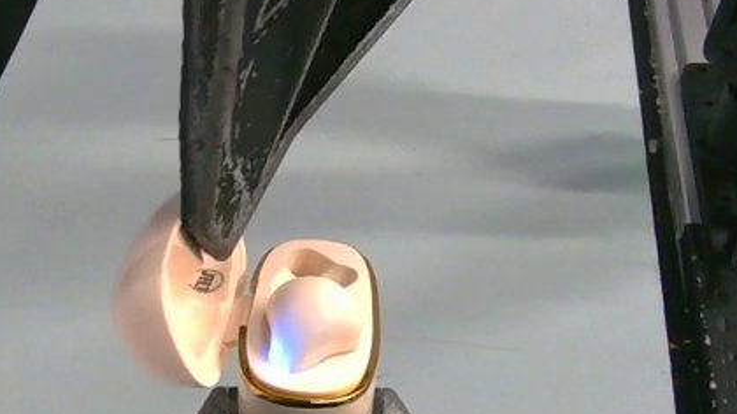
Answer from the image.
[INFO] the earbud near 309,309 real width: 1.4 cm
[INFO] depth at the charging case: 11.9 cm
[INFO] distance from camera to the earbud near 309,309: 11.8 cm
